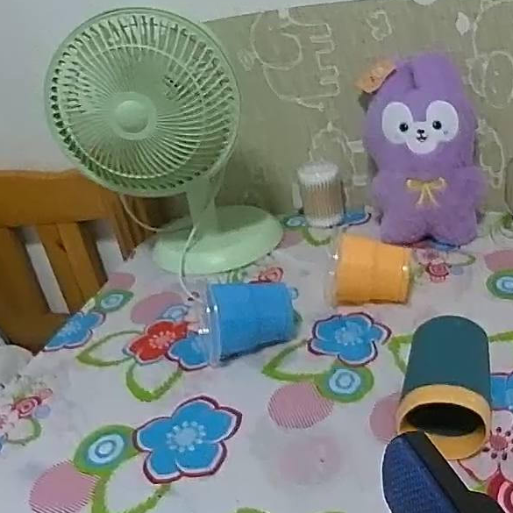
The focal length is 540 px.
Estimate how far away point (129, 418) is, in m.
0.460
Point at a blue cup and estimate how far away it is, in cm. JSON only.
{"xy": [245, 317], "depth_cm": 47.2}
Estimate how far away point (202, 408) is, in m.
0.450
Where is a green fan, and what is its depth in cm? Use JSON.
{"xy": [142, 88], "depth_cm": 52.6}
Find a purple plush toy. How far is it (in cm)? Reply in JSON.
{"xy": [420, 123], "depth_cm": 55.3}
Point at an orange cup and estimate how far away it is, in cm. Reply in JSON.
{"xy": [366, 269], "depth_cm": 49.0}
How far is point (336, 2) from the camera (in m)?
0.586
